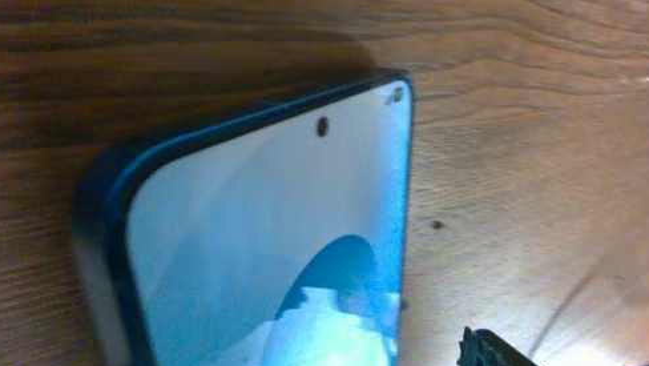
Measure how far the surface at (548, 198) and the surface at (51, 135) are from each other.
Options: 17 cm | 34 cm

17 cm

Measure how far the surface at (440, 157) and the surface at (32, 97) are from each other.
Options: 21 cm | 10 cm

10 cm

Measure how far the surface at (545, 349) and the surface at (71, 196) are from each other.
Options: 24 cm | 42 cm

24 cm

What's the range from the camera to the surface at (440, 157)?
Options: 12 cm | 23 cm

12 cm

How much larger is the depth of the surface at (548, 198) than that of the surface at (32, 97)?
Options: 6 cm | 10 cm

10 cm

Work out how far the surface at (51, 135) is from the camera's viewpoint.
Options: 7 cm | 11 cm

7 cm

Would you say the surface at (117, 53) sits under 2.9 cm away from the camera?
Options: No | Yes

No

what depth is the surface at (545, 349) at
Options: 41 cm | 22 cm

22 cm

